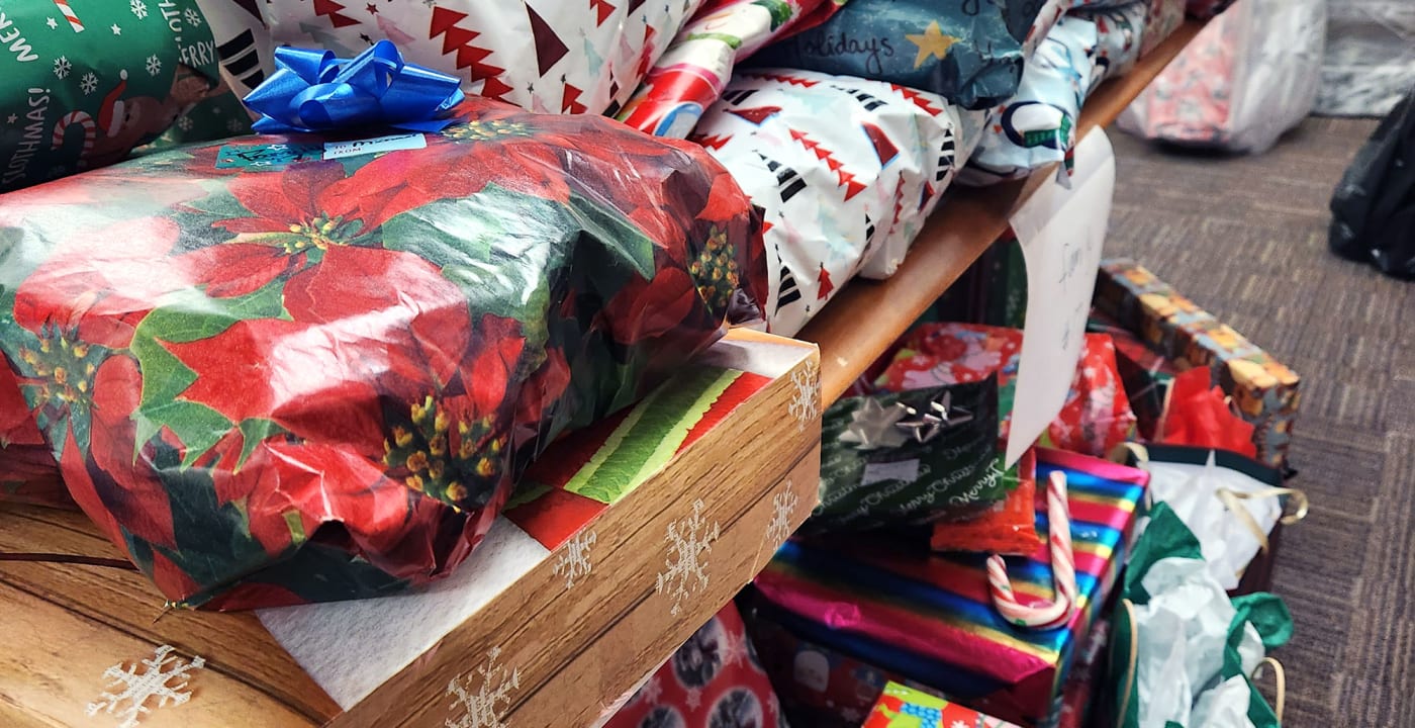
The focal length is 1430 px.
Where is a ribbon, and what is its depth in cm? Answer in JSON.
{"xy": [353, 92], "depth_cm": 62.8}
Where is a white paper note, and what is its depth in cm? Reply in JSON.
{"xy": [1058, 285], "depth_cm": 116.5}
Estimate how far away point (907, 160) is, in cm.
87.7
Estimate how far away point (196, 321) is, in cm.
51.6
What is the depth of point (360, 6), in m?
0.70
